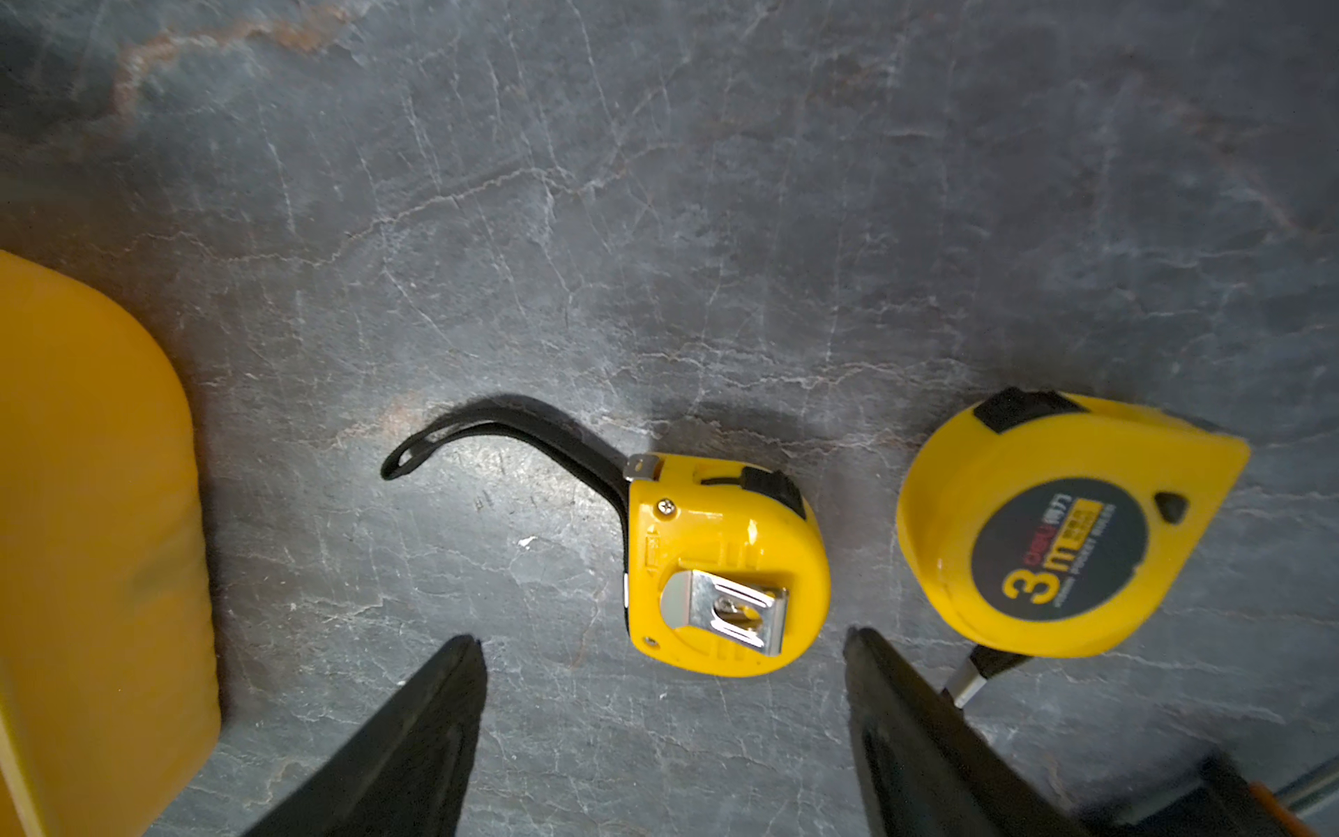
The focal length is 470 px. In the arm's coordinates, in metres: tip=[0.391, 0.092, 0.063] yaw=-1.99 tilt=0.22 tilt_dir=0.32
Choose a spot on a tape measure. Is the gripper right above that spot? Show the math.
Tape measure: pixel (1062, 498)
Where the gripper would land: (681, 574)
Offset right in the picture ≈ 0.082 m
Offset up in the picture ≈ 0.030 m
Picture right, in the arm's axes = (cos(yaw), sin(yaw)) = (cos(-1.99), sin(-1.99)) = (-0.407, -0.913)
Picture up, in the arm's axes = (-sin(yaw), cos(yaw)) = (0.913, -0.407)
Move = offset right × picture right + offset up × picture up = 0.082 × (-0.407, -0.913) + 0.030 × (0.913, -0.407) = (-0.006, -0.087) m
Goal = tip + move = (0.391, 0.092) + (-0.006, -0.087) = (0.385, 0.005) m
Length of the move = √((-0.006)² + (-0.087)²) = 0.087 m
Lined up (within 0.02 m)? 0.087 ≥ 0.02, so no
